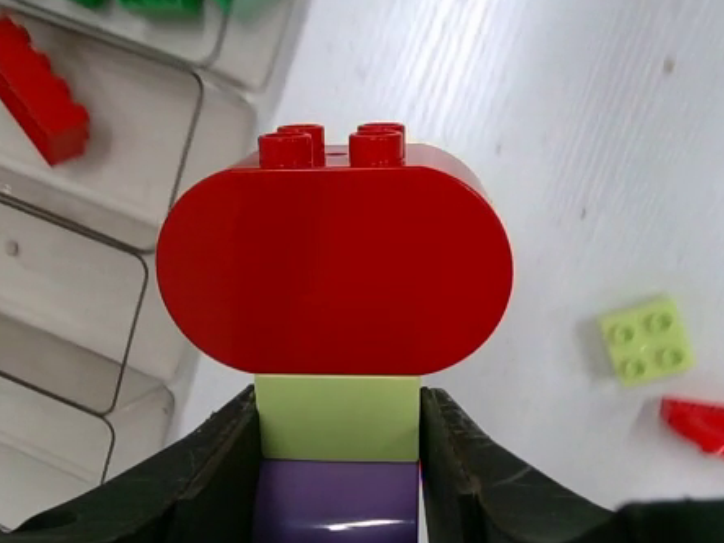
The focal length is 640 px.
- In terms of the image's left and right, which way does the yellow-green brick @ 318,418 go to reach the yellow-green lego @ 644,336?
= right
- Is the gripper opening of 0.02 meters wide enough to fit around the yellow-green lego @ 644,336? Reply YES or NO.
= NO
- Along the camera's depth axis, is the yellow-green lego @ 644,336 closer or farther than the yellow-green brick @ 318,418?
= farther
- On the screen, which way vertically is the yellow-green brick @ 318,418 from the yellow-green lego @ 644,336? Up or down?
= down
